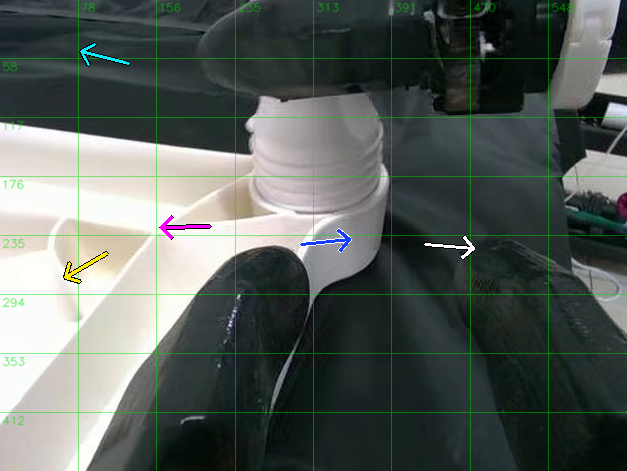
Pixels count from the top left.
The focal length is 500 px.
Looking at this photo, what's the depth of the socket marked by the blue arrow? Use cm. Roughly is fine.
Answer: Roughly 19 centimeters from the viewpoint.
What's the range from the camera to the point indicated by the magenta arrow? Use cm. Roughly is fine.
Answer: The point indicated by the magenta arrow sits about 19 centimeters away.
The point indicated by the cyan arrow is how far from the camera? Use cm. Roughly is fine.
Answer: Close to 39 centimeters.
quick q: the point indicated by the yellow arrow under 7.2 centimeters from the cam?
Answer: no
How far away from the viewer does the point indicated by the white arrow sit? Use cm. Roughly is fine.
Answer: Estimated at 9 centimeters.
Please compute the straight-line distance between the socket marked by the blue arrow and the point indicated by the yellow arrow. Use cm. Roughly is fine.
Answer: I'd say 10 centimeters.
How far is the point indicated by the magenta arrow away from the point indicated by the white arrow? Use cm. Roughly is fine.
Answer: Just about 13 centimeters.
